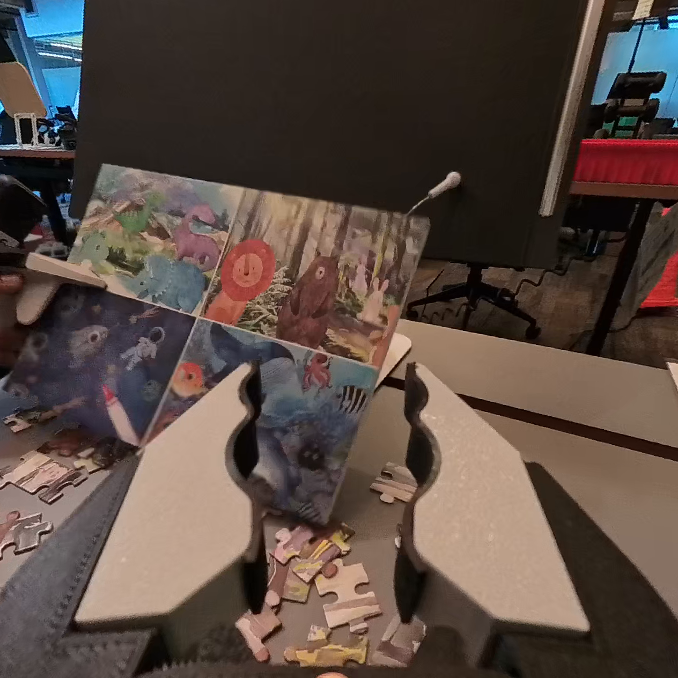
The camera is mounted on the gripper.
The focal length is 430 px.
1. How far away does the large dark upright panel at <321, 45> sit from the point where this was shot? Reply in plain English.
The photo places the large dark upright panel at <321, 45> at a depth of 14.7in.
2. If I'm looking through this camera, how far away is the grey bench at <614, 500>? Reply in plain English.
In this image, the depth of the grey bench at <614, 500> is roughly 11.9in.
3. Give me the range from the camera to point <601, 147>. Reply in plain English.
The photo places point <601, 147> at a depth of 55.2in.
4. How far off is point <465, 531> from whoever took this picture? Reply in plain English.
The distance from the camera to point <465, 531> is 2.8in.
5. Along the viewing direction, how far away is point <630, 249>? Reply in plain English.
Point <630, 249> sits 66.8in from the camera.
